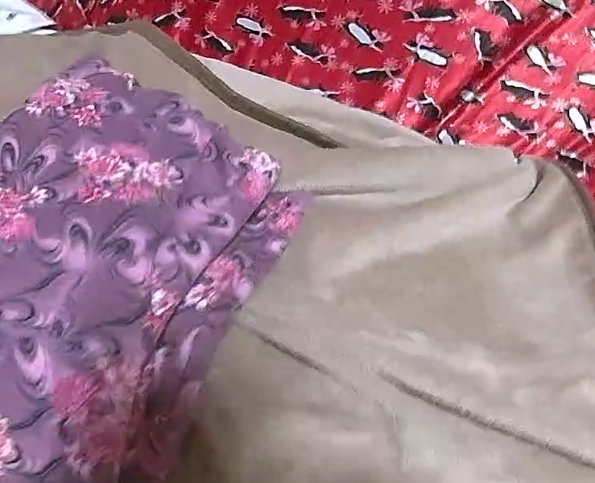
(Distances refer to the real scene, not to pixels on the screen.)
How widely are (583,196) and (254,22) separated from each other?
0.432m

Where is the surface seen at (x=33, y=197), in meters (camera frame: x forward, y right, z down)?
(0.253, -0.147, -0.033)

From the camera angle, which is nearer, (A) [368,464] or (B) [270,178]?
(A) [368,464]

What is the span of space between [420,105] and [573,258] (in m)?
0.286

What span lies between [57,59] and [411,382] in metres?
0.451

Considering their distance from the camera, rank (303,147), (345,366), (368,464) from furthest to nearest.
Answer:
(303,147)
(345,366)
(368,464)

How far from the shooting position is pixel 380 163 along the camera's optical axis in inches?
15.27

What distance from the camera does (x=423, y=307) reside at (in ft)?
0.955

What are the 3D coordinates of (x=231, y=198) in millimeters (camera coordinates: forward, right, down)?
(288, -38, -26)

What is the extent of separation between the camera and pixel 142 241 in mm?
246

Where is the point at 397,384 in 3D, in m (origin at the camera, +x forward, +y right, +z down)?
(0.242, 0.052, 0.072)

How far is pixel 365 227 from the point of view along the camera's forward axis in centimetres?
33.0

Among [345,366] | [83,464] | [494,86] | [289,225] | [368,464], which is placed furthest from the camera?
[494,86]

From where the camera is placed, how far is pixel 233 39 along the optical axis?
24.18 inches

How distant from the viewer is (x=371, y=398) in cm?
23.1

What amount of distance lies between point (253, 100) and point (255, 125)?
56 mm

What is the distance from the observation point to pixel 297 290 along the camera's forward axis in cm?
27.1

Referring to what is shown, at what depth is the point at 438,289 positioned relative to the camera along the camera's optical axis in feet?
1.014

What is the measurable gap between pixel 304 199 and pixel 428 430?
0.567ft

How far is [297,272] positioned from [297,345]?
5.1 centimetres

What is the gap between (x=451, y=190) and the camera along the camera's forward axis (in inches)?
15.30

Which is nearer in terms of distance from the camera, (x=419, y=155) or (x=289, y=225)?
(x=289, y=225)

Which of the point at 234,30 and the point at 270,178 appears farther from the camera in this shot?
the point at 234,30
